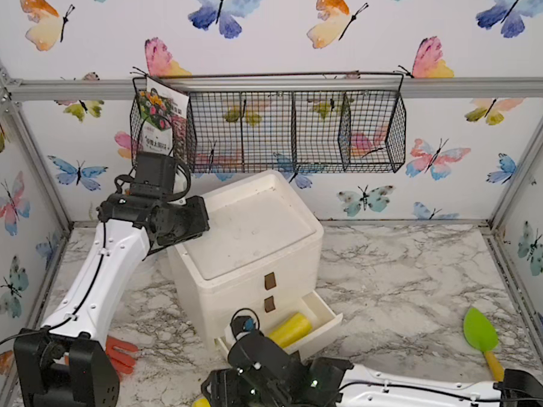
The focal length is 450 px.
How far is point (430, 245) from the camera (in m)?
1.19
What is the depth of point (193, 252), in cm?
84.5
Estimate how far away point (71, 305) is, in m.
0.52
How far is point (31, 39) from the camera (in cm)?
89.3
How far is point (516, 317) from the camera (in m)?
1.05
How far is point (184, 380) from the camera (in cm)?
94.8
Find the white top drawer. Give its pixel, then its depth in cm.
(269, 278), 85.5 cm
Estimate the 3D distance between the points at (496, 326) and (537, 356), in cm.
10.5
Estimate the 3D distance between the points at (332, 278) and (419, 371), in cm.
29.5
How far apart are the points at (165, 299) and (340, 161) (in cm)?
51.2
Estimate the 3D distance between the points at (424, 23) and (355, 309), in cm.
60.8
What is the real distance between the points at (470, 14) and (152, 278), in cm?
87.9
